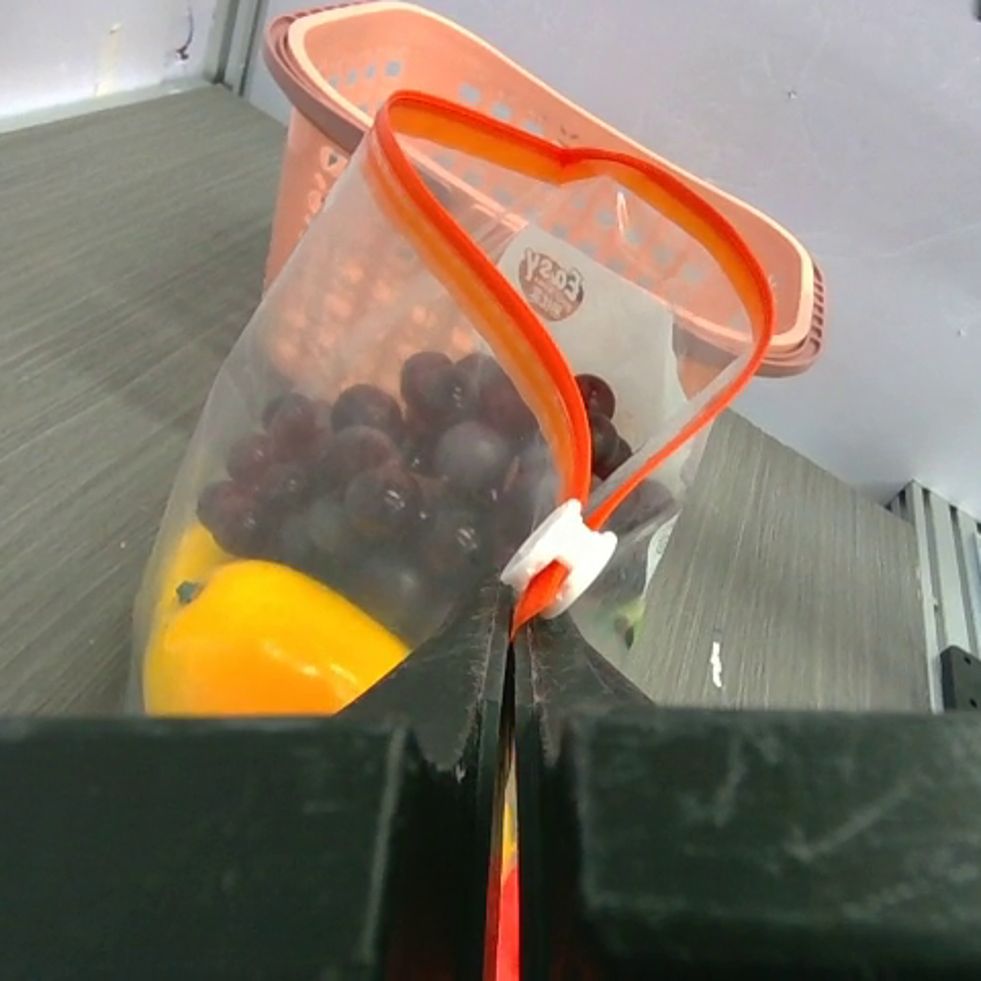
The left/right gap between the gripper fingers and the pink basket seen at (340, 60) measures 9.2 cm to the left.
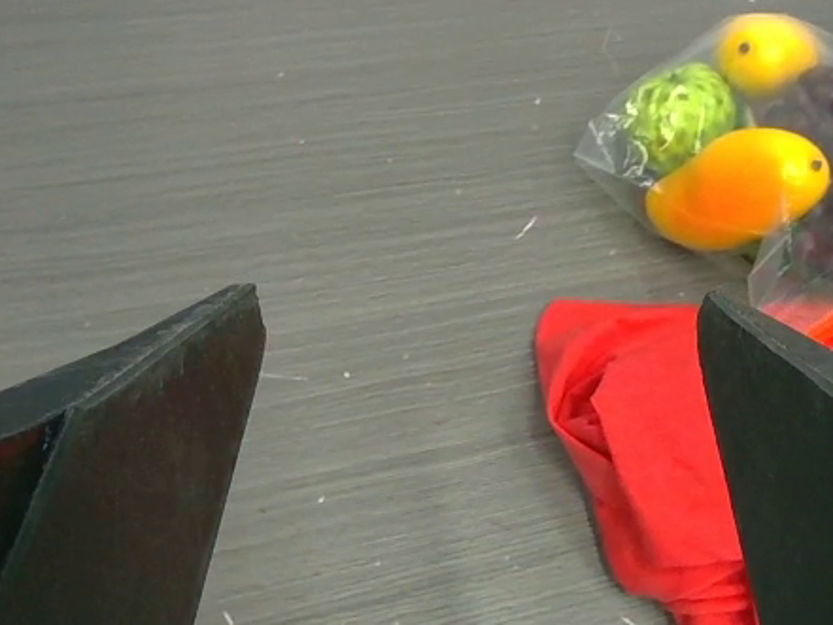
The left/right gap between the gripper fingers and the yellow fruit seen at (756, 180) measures 15.7 cm to the right.
